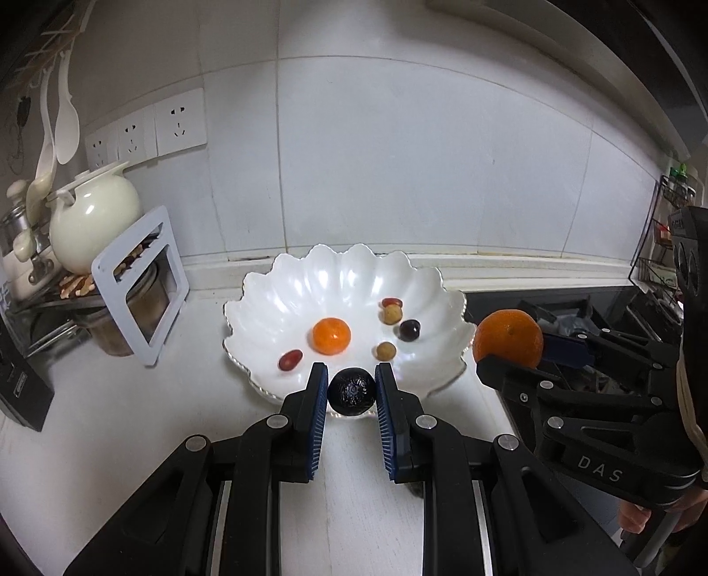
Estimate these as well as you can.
<question>Give me the range from the camera to the small black round fruit located at (352, 391). (Unit: cm)</question>
<answer>Approximately 11.8 cm.</answer>
<question>Where along the depth axis is the white scalloped bowl located at (425, 283), counting from the camera (cm)?</question>
<answer>Approximately 37.3 cm.</answer>
<question>Which is closest to the camera between the point at (352, 65) and the point at (252, 263)?</question>
<answer>The point at (352, 65).</answer>
<question>Taking depth into account, what's the distance between the small black round fruit located at (352, 391) and the white scalloped bowl located at (425, 283) (cm)?</question>
<answer>Approximately 28.3 cm.</answer>
<question>Let me check the distance from the point at (352, 65) to the point at (244, 464). (Unit: cm)</question>
<answer>Approximately 41.1 cm.</answer>
<question>Please determine whether the point at (244, 464) is closer to the camera than the point at (252, 84). Answer yes or no.</question>
<answer>Yes.</answer>
<question>Tell me whether the point at (198, 399) is closer to the camera than the point at (418, 348). Answer yes or no.</question>
<answer>Yes.</answer>
<question>I want to know how far the point at (264, 328) is from the camera. (Unit: cm)</question>
<answer>Approximately 32.2 cm.</answer>
